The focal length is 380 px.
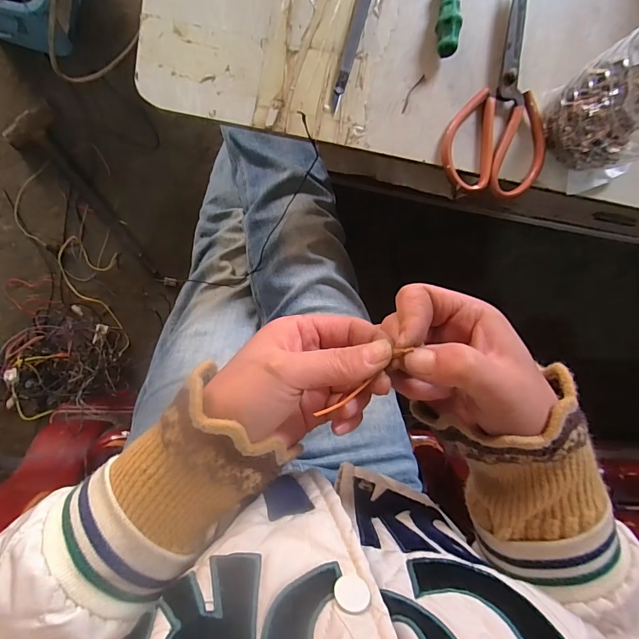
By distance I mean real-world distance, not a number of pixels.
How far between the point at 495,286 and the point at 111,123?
891 mm

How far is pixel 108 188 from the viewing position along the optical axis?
28.49 inches

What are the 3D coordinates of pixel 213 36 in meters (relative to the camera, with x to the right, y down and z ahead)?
(-0.100, -0.261, 0.352)

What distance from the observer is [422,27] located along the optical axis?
15.19 inches

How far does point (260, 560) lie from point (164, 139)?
2.602 feet

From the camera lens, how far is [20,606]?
0.17 metres

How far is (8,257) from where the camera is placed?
2.319 ft

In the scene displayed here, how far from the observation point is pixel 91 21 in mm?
698

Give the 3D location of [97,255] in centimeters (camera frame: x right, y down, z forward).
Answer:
(-44.9, -12.8, 73.1)

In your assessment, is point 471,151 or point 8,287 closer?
point 471,151

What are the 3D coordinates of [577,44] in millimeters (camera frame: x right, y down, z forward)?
(258, -278, 422)

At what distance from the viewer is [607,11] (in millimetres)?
420

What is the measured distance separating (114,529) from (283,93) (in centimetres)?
37.7

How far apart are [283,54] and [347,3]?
0.08 meters

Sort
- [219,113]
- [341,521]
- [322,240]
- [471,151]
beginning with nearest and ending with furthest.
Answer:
[341,521] < [219,113] < [471,151] < [322,240]

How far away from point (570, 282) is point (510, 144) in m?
0.68

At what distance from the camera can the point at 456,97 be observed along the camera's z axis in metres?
0.40

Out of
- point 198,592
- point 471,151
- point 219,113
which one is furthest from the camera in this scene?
point 471,151

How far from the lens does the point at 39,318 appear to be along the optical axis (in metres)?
0.69

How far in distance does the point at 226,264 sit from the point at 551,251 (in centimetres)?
76.1

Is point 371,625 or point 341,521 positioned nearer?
point 371,625

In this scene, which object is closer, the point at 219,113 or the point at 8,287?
the point at 219,113

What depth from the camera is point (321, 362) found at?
0.20 meters
